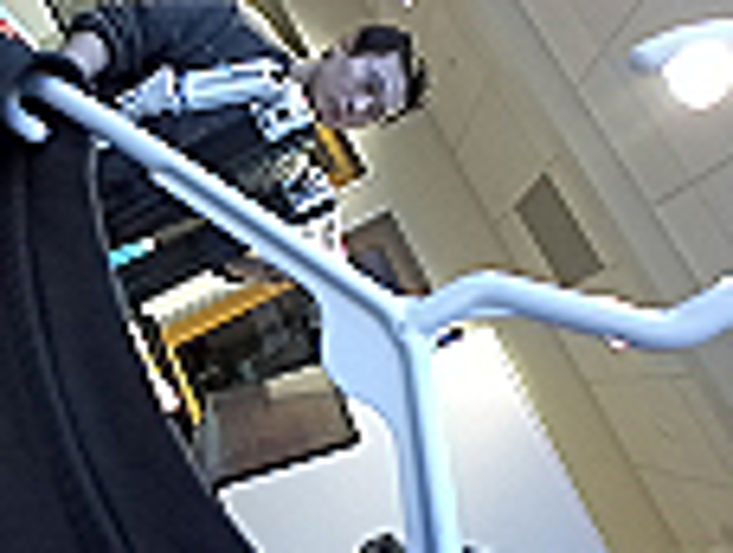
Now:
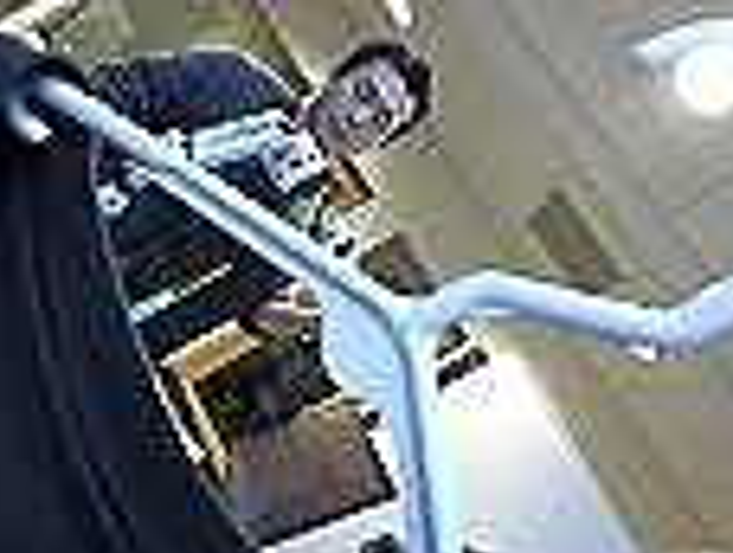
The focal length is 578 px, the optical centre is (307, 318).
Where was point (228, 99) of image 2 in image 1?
[221, 45]
